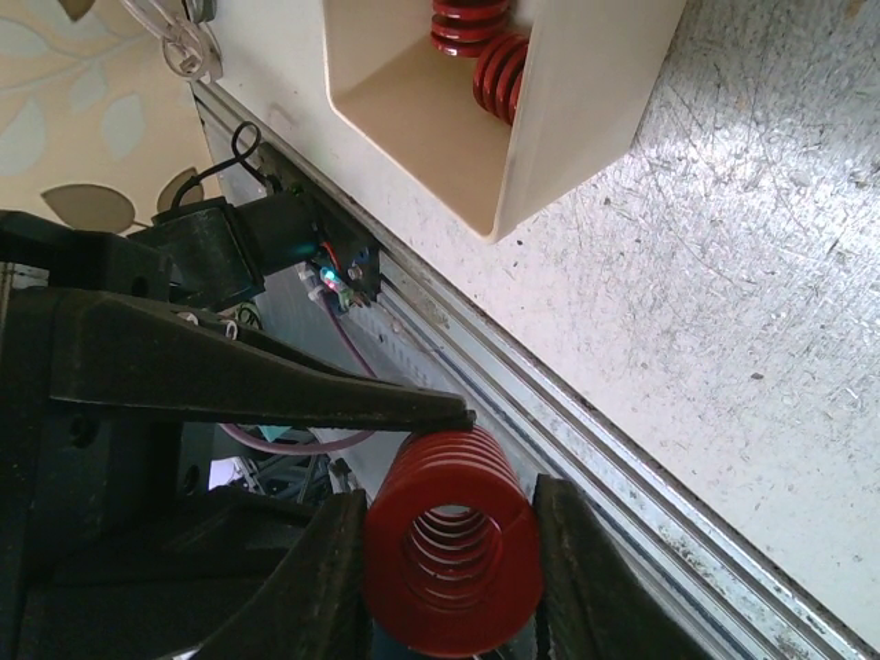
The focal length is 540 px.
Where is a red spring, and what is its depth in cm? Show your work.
Position in the image: (465, 26)
Edges: (432, 28), (503, 28)
Span in pixels = 503 - 432 = 71 px
Physical span ≈ 2.7 cm
Depth = focal length × physical span / span in pixels = 540 × 2.7 / 71 = 20.5 cm
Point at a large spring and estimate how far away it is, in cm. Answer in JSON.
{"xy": [499, 69], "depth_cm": 19.4}
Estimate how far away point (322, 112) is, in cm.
38.8
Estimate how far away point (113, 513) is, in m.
0.123
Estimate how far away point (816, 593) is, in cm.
21.5
